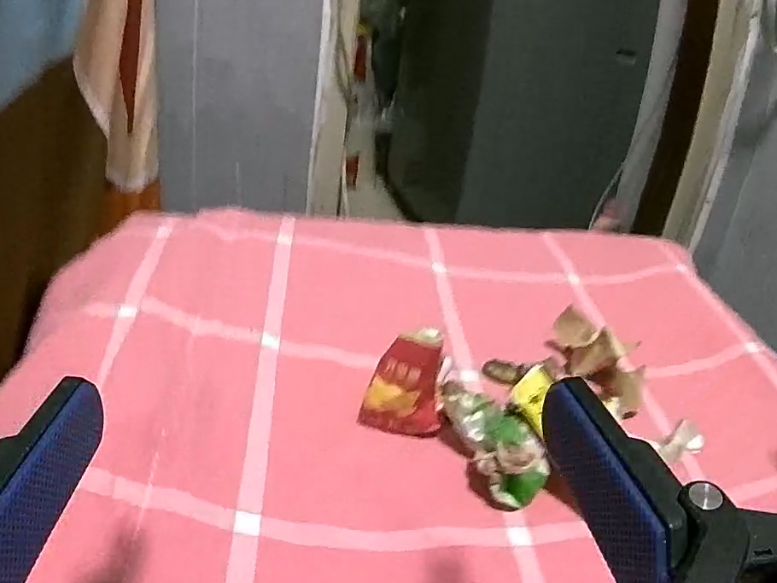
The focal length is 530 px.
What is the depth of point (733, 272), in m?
0.82
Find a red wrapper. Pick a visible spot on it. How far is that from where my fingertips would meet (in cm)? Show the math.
Where the fingertips would meet: pixel (316, 368), depth ≈ 13.1 cm
Red wrapper: pixel (402, 383), depth ≈ 21.6 cm
Ahead = object depth - fingertip depth = 21.6 - 13.1 = 8.5 cm
Right of the fingertips ≈ 3.7 cm
Down from the fingertips ≈ 3.0 cm
Distance = sqrt(ahead^2 + right^2 + down^2) = sqrt(8.5^2 + 3.7^2 + 3.0^2) = 9.7 cm
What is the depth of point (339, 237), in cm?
36.7
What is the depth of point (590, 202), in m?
1.22
